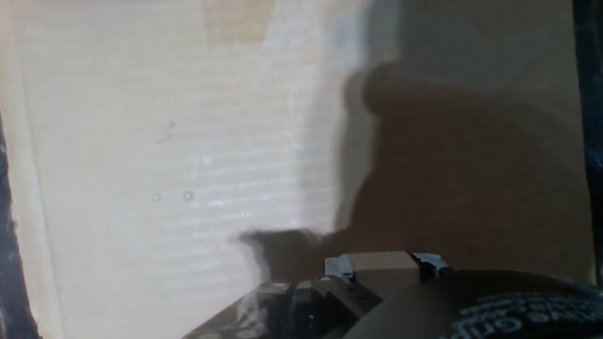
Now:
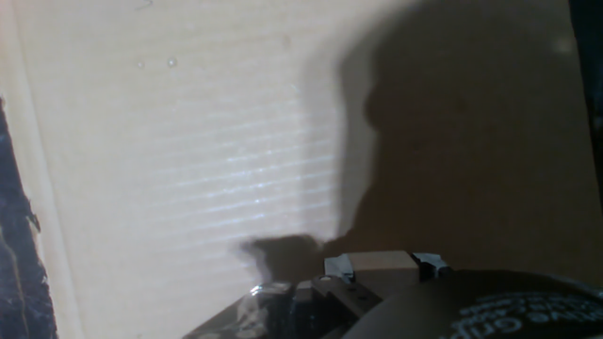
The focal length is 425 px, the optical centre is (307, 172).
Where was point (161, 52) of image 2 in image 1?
[178, 184]
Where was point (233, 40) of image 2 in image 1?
[250, 176]
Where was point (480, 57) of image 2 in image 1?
[494, 207]
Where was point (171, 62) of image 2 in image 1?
[188, 195]
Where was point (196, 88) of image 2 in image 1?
[210, 221]
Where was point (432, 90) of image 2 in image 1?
[445, 236]
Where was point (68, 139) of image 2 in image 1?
[78, 265]
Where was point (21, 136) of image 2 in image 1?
[31, 258]
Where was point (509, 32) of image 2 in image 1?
[524, 184]
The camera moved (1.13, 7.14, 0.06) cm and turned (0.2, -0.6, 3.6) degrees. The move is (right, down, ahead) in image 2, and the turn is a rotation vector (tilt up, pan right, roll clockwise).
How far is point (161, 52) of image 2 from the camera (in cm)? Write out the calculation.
Same point in image 1: (178, 184)
Lens distortion: small
With the camera's turn undone = (178, 184) rotated by (-0.2, 0.6, -3.6) degrees = (184, 193)
Parallax in y = 193 - 52 = 141 px
Pixels from centre = 193 - 172 = 21 px
Depth = (focal length × move down - pixels from centre × move ahead) / parallax = (425 × 7.14 - 21 × 0.06) / 141 = (3034.5 - 1.26) / 141 = 3033.24 / 141 = 21.5 cm
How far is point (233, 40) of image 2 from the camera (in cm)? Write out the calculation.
Same point in image 1: (250, 176)
Lens distortion: small
With the camera's turn undone = (250, 176) rotated by (-0.2, 0.6, -3.6) degrees = (255, 181)
Parallax in y = 181 - 40 = 141 px
Pixels from centre = 181 - 172 = 9 px
Depth = (focal length × move down - pixels from centre × move ahead) / parallax = (425 × 7.14 - 9 × 0.06) / 141 = (3034.5 - 0.54) / 141 = 3033.96 / 141 = 21.5 cm
